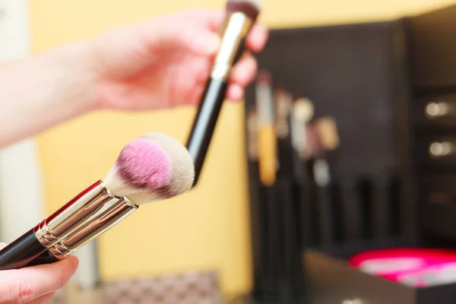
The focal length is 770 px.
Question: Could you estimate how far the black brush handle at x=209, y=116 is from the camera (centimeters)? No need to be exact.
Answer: 45 cm

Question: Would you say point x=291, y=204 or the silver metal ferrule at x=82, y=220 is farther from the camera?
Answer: point x=291, y=204

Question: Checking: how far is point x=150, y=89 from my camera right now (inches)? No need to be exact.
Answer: 23 in

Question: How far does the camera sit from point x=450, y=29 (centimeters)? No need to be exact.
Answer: 52 cm

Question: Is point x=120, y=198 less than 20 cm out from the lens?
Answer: no

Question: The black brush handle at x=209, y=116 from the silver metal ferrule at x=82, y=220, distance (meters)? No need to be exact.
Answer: 0.12 m

